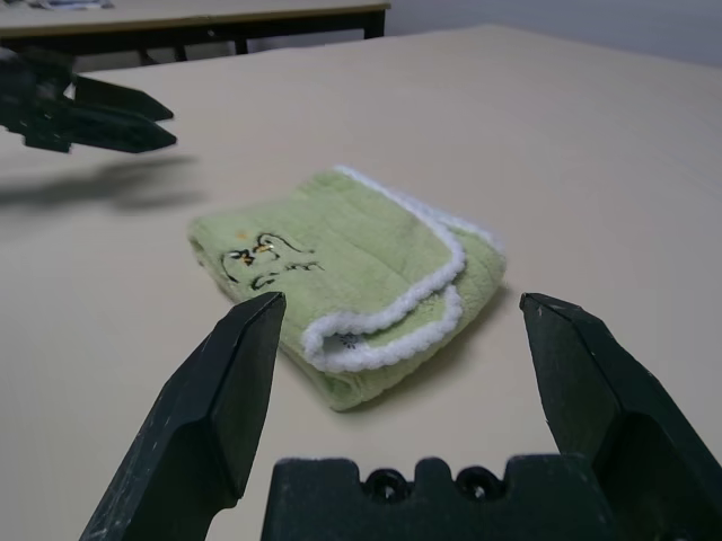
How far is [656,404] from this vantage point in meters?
0.080

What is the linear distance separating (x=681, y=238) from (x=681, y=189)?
0.102 meters

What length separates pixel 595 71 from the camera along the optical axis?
2.580 feet

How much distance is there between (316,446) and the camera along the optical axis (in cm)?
18.5

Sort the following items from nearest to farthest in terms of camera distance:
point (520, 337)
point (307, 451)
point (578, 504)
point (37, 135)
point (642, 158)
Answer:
point (578, 504) → point (307, 451) → point (520, 337) → point (37, 135) → point (642, 158)

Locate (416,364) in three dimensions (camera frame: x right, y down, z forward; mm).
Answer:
(27, 41, 212)

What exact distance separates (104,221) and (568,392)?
325 millimetres

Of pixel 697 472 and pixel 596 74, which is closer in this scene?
pixel 697 472

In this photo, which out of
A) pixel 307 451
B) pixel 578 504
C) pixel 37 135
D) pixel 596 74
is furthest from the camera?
pixel 596 74

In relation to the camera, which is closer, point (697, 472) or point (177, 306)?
point (697, 472)

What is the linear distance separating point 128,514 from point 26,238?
0.309 metres

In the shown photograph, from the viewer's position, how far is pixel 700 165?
18.13 inches

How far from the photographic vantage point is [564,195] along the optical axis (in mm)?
384

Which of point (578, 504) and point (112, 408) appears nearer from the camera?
point (578, 504)

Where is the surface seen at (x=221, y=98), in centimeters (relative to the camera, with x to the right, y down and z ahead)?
(-17.4, -22.5, 55.3)

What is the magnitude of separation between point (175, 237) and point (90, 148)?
0.202 m

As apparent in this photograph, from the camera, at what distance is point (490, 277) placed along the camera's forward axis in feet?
0.829

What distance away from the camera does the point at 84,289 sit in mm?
258

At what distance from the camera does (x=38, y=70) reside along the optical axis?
12.31 inches

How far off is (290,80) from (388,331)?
0.537 meters

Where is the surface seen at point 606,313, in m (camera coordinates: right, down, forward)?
(0.144, 0.021, 0.261)

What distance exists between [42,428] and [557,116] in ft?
1.982

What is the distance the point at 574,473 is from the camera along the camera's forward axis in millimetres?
64
